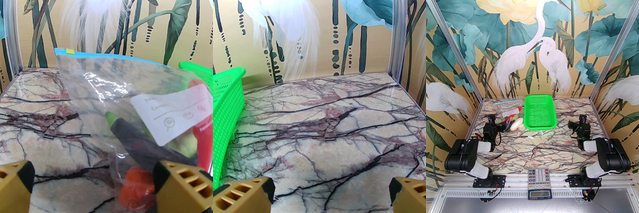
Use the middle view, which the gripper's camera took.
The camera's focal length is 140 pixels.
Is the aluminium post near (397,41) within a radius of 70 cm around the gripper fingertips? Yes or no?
yes
